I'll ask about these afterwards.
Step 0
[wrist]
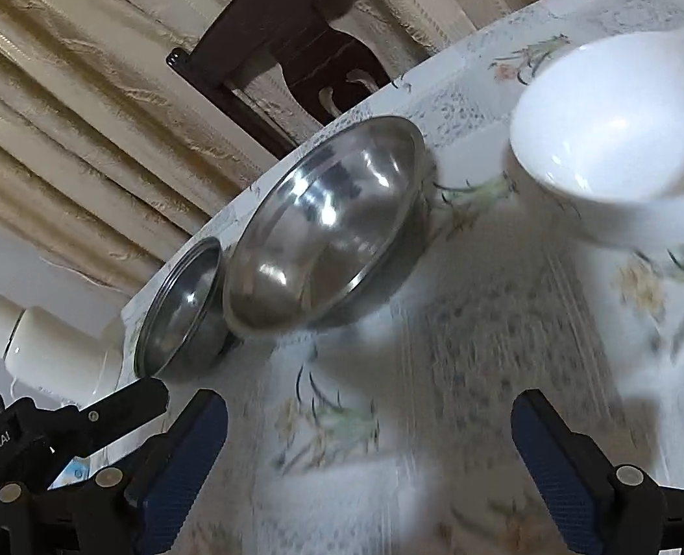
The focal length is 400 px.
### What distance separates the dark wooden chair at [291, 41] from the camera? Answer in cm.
56.5

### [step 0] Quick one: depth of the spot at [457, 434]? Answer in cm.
15.6

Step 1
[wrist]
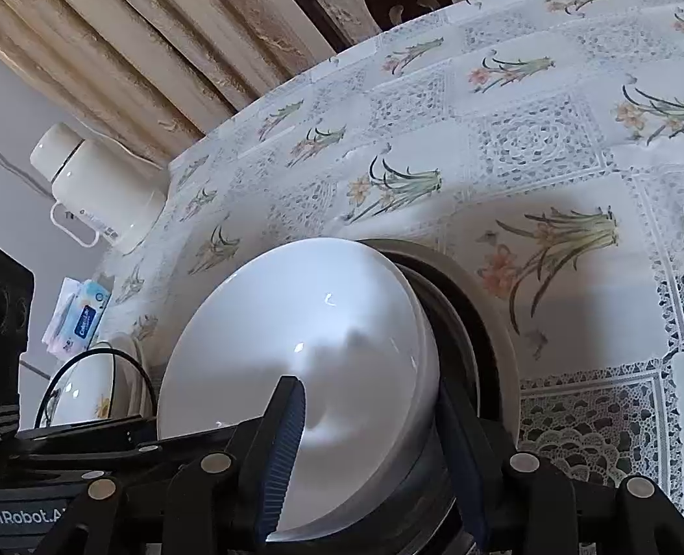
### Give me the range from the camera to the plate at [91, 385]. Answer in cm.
34.2

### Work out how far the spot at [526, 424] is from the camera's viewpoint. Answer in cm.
14.2

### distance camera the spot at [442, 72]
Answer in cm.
33.6

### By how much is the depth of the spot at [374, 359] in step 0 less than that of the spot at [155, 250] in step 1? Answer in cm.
30.1

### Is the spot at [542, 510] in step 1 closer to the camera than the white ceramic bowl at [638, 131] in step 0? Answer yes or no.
yes

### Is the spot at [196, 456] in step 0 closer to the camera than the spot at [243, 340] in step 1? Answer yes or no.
yes

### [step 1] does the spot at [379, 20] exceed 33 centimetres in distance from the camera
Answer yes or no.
yes

